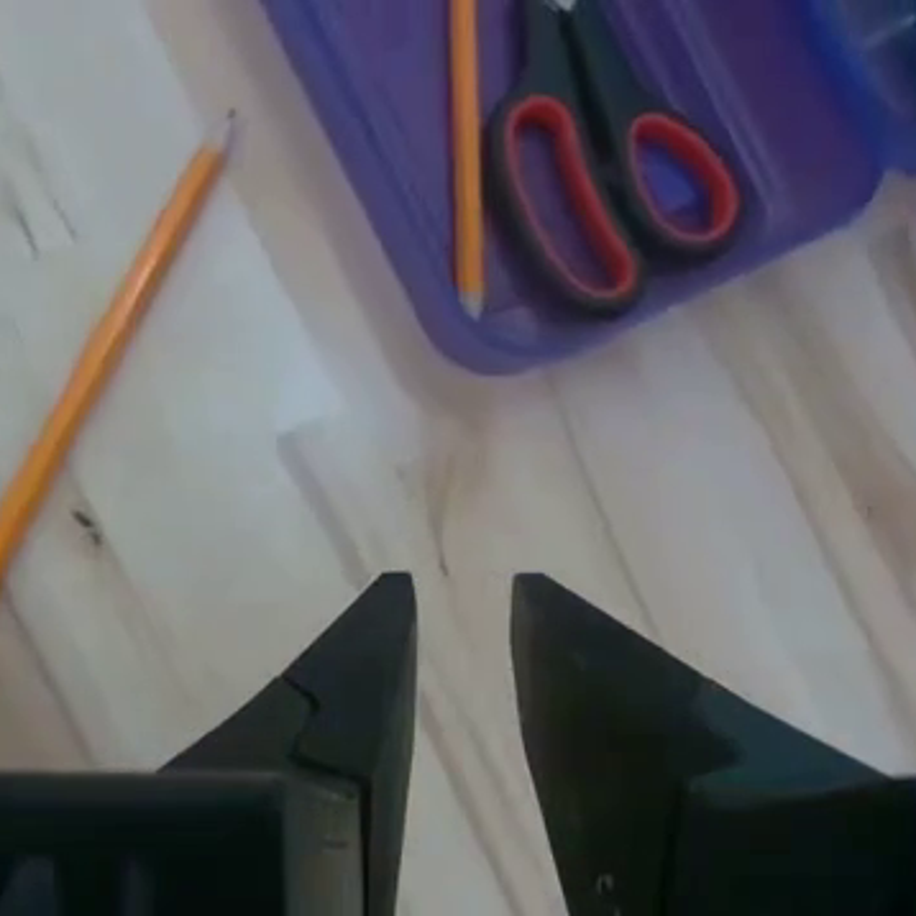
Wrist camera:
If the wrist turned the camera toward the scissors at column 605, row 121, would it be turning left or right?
right
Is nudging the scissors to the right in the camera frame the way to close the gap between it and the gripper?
no
